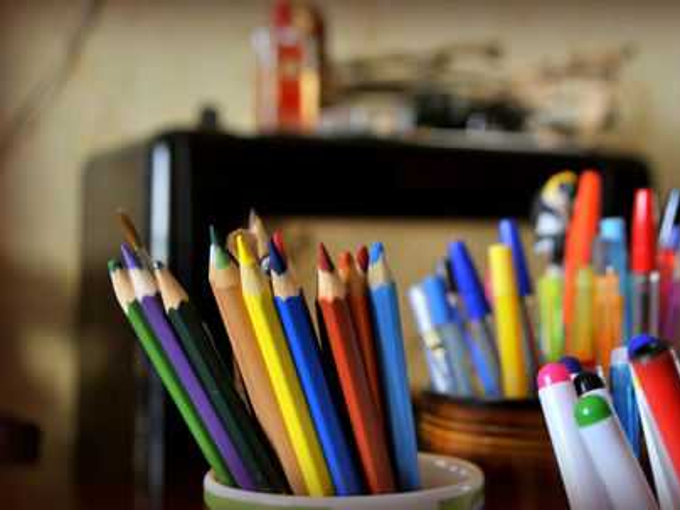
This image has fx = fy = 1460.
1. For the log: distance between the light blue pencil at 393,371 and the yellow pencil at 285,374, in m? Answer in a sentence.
The distance separating the light blue pencil at 393,371 and the yellow pencil at 285,374 is roughly 0.033 meters.
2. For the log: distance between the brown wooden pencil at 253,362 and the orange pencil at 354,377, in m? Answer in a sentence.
The distance separating the brown wooden pencil at 253,362 and the orange pencil at 354,377 is roughly 0.029 meters.
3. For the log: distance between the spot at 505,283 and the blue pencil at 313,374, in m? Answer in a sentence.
The distance separating the spot at 505,283 and the blue pencil at 313,374 is roughly 0.124 meters.
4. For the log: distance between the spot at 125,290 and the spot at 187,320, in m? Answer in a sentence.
The distance separating the spot at 125,290 and the spot at 187,320 is roughly 0.019 meters.
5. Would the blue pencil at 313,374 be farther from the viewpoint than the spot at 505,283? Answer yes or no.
no
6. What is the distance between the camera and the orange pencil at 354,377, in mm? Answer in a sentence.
The orange pencil at 354,377 appears at a camera distance of 418 millimeters.
